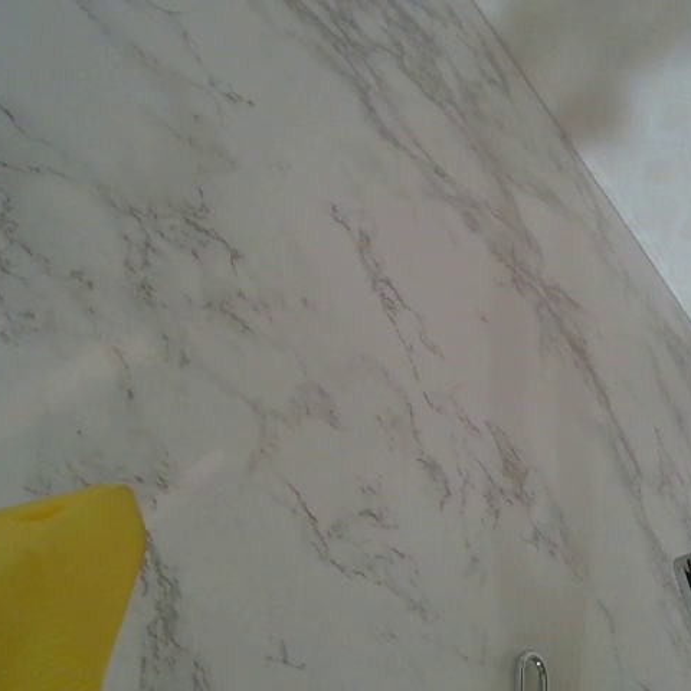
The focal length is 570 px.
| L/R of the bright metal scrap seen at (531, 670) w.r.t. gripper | right |
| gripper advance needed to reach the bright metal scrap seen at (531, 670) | 82mm |
